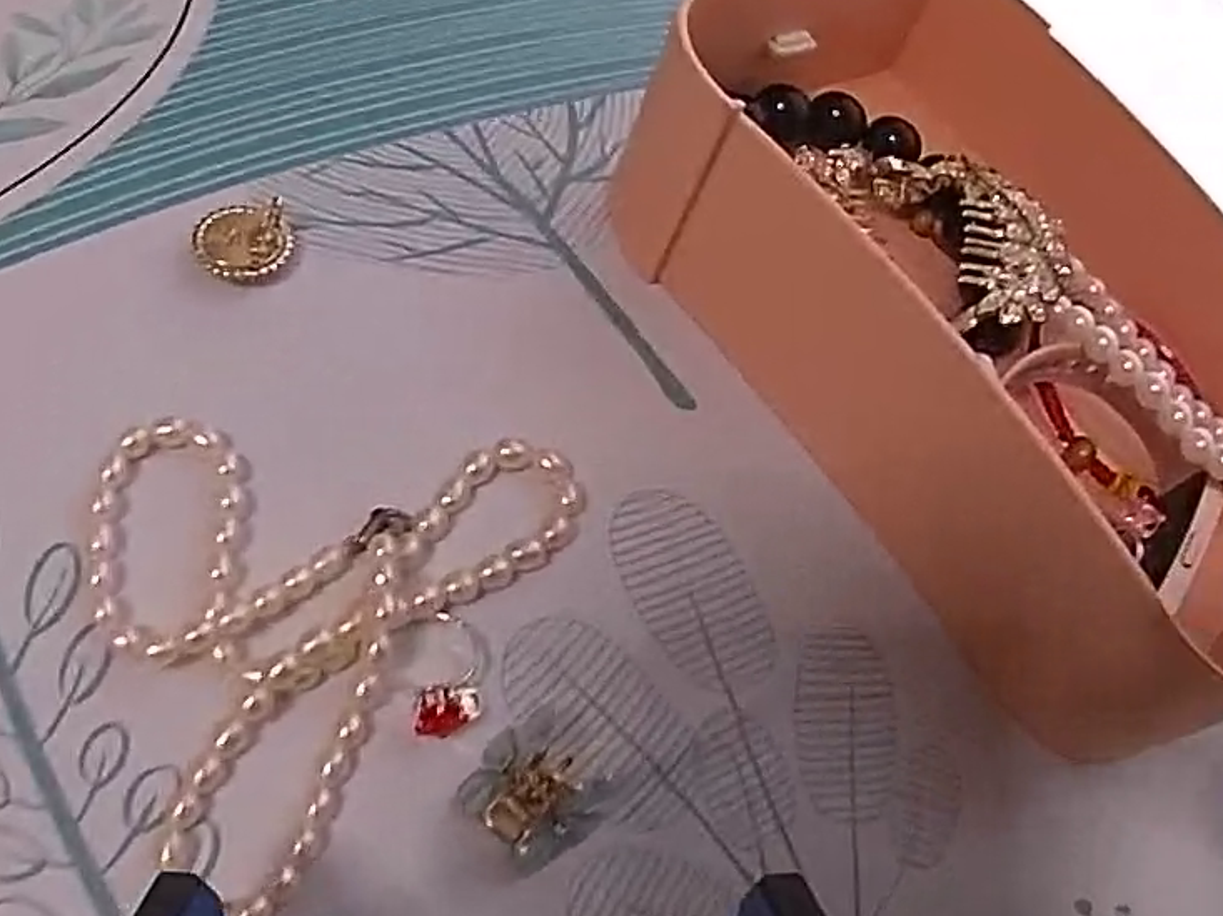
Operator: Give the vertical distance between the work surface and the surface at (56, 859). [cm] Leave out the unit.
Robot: 0.0
